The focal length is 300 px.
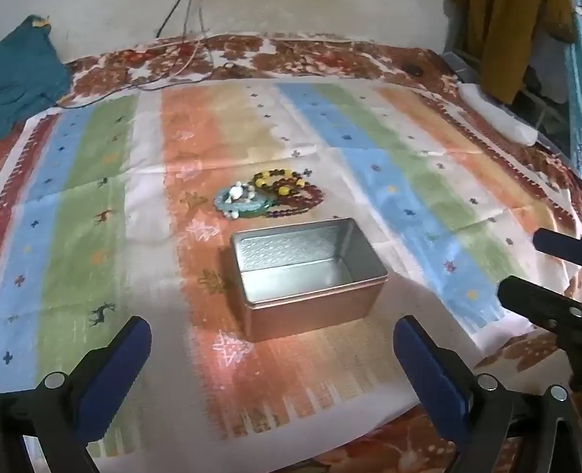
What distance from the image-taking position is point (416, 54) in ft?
3.502

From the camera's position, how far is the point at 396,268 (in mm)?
363

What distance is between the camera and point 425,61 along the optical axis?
3.452 ft

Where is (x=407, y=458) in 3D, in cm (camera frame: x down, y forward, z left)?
(18.2, 18.1, -9.9)

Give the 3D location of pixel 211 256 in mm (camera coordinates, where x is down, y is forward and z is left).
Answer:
(24, 353, 96)

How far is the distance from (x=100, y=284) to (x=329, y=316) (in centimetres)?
26.2

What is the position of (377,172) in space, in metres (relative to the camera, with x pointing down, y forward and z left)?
(-0.118, 0.529, -0.162)

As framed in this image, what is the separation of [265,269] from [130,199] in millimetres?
232

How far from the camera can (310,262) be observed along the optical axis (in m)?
0.366

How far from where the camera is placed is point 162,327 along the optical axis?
271 millimetres

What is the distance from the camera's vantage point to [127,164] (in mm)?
453

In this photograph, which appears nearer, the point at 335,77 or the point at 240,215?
the point at 240,215

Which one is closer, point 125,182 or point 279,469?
point 279,469

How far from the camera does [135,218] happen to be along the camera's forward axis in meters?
0.373

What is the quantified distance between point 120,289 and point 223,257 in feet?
0.429

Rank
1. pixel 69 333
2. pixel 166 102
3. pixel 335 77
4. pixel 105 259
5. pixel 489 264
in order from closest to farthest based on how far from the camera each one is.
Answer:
pixel 69 333 < pixel 105 259 < pixel 489 264 < pixel 166 102 < pixel 335 77

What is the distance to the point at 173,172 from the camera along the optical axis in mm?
454

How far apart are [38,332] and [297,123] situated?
60.2cm

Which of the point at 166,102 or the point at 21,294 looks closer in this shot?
the point at 21,294

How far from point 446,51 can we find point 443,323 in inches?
59.83

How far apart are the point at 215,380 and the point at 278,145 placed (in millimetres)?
429

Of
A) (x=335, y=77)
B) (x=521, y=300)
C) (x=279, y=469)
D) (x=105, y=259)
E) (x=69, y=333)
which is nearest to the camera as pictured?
(x=521, y=300)

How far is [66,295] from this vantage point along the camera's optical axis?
0.274 m
